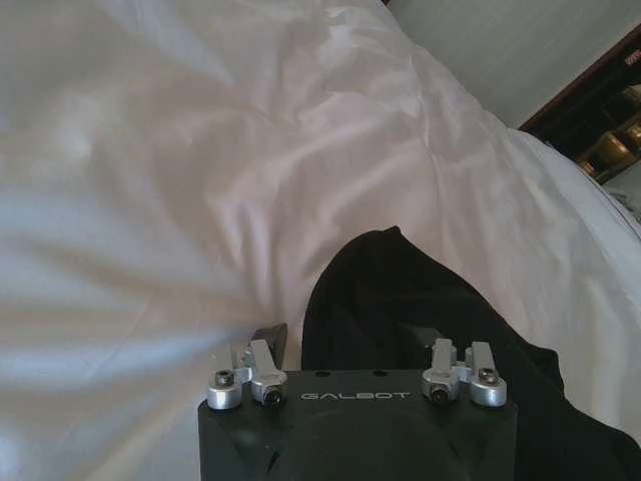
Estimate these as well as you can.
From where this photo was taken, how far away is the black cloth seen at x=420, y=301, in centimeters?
approximately 24.8 centimeters
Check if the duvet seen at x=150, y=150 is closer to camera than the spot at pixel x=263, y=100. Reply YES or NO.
YES
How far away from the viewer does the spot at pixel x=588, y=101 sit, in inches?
approximately 115.6 inches
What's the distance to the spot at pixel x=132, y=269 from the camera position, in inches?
approximately 6.4 inches
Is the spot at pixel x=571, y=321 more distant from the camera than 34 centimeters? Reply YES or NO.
YES
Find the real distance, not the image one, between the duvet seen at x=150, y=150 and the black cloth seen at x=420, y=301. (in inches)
approximately 7.1 inches
